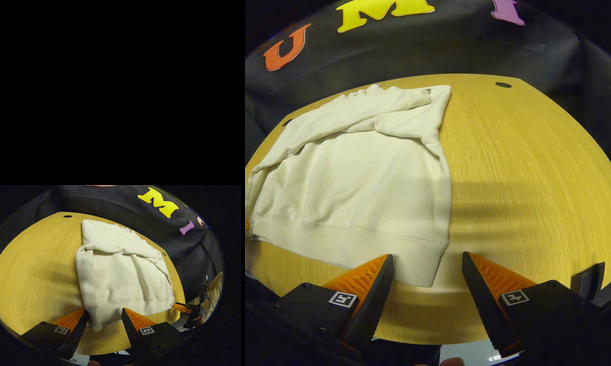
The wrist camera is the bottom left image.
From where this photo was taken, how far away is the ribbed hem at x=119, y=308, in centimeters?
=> 14.9 centimeters
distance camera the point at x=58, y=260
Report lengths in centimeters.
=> 13.7 centimeters
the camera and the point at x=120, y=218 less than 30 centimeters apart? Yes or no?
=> No
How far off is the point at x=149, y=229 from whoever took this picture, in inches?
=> 20.8 inches
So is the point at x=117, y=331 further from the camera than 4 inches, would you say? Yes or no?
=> Yes
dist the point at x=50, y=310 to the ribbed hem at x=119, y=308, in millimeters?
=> 132 millimeters
